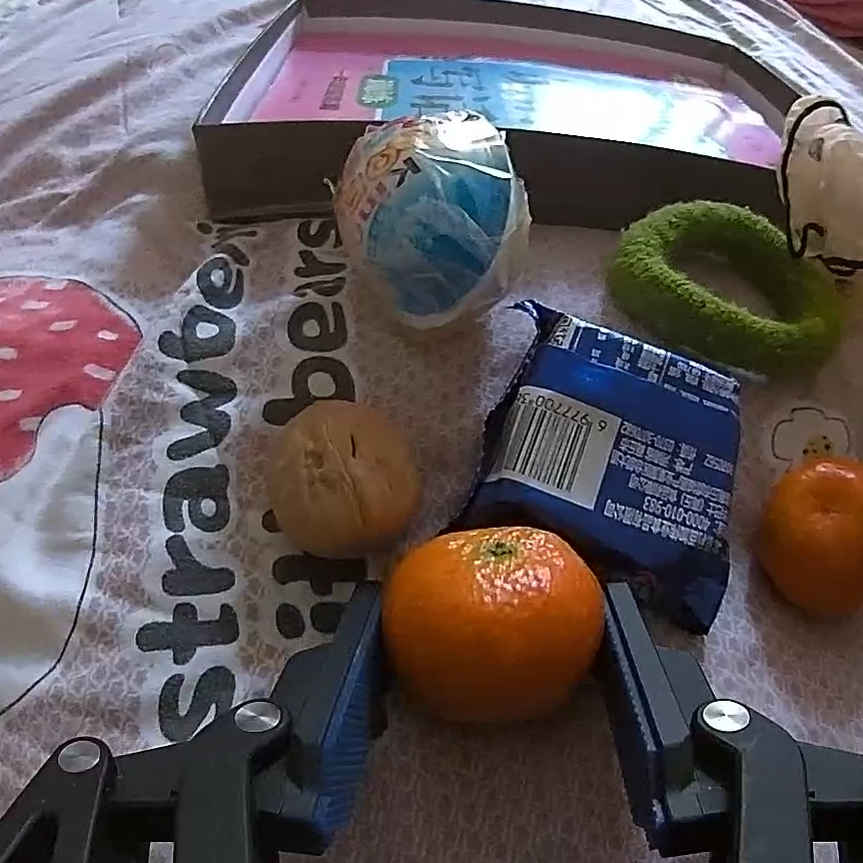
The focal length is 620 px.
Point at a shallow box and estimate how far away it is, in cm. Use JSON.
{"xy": [509, 104], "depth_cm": 27.2}
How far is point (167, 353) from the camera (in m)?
0.145
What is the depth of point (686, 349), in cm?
17.1
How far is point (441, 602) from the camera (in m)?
0.098
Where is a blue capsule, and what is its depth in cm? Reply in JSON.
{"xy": [434, 216], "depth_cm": 13.0}
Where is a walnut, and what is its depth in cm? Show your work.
Location: (343, 477)
Edges: (343, 400), (343, 558)
Size in pixels = 558 - 400 = 158 px
Actual size ≈ 3.3 cm
Depth = focal length · actual size / size in pixels = 620 · 3.3 / 158 = 12.9 cm
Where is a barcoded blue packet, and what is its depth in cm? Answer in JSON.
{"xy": [609, 455], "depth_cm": 13.1}
